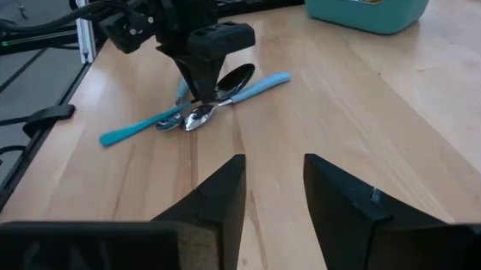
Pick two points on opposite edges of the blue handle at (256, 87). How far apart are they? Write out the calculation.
Real span ≈ 8.4 cm
Opposite edges: (230, 99), (289, 74)
Apparent span = sqrt((289 - 230)^2 + (99 - 74)^2) = 64 px
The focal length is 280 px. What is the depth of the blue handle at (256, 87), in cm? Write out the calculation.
Distance from the camera = focal length * real span / apparent span = 280 * 8.4 / 64 = 36.8 cm
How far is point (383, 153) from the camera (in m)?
0.254
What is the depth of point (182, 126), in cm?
31.4
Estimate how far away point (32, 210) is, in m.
0.249
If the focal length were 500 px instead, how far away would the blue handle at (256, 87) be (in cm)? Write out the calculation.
Distance from the camera = focal length * real span / apparent span = 500 * 8.4 / 64 = 65.6 cm
